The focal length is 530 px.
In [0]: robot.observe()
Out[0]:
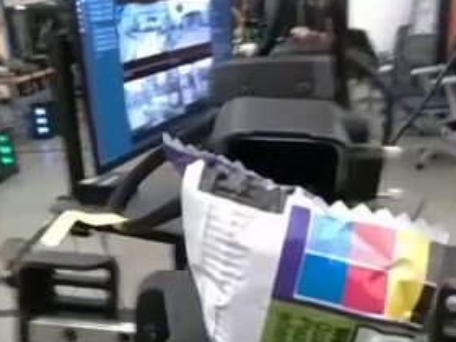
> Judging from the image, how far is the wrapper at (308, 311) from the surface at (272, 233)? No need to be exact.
about 1 cm
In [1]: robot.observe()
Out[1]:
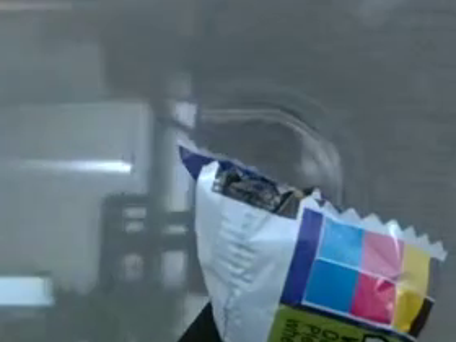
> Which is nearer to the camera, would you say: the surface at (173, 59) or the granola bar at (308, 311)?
the granola bar at (308, 311)
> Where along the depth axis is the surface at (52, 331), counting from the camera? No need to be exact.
about 16 cm
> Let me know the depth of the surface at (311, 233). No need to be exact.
about 7 cm
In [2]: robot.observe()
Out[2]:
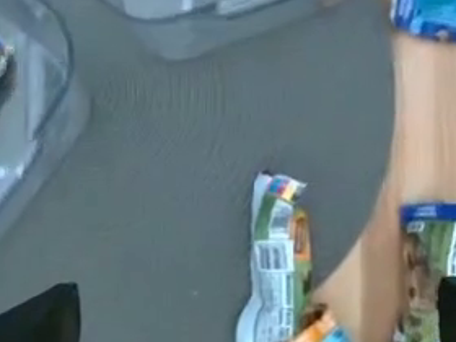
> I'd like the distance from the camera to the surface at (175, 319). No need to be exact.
about 32 cm
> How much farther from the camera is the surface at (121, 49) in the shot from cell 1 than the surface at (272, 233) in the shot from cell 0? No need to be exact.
9 cm
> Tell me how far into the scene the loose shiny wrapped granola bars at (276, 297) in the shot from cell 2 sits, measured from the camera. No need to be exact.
about 30 cm
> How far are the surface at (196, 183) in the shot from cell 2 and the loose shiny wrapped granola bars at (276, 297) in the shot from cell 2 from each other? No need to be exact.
about 8 cm
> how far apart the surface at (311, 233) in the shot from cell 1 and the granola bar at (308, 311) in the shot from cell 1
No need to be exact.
about 1 cm
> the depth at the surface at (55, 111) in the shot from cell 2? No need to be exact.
about 32 cm
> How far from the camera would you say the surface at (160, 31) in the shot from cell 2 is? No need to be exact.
about 33 cm
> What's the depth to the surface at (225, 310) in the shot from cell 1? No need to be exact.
about 7 cm
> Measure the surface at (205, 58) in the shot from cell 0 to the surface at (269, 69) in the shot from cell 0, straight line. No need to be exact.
about 123 cm
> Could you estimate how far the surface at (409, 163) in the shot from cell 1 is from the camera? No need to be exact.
about 15 cm
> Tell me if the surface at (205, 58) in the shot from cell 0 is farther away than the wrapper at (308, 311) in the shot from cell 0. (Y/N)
Y
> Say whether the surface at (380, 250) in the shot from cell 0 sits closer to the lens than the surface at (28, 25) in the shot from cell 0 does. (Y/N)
Y
